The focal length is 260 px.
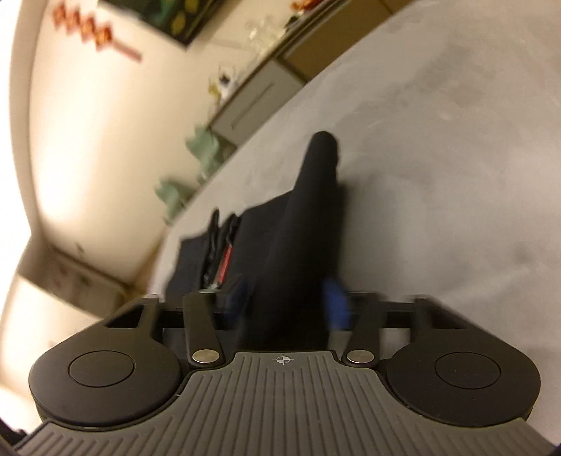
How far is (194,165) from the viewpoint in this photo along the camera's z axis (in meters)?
2.198

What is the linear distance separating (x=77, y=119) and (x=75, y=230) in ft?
7.352

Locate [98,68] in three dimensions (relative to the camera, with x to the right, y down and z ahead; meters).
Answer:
(-1.462, -1.213, 1.359)

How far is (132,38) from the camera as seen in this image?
3.996 feet

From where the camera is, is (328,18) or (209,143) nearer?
(328,18)

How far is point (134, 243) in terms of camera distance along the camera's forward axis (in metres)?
3.289

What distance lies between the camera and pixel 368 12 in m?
0.843

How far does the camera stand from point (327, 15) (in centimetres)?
89.8

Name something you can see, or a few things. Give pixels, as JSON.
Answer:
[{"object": "garment", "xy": [302, 253]}, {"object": "grey bed cover", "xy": [438, 175]}]

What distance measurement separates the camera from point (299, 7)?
106.5cm

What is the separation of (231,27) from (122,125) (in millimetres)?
1265

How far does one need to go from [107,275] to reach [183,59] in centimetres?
430.7

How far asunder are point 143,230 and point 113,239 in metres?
0.760

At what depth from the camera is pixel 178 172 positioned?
2254 mm

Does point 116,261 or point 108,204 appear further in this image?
point 116,261

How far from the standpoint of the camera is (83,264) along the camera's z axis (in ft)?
12.407

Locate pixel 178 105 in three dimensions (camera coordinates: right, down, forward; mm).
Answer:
(-818, -904, 1710)

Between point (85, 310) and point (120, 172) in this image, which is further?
point (85, 310)
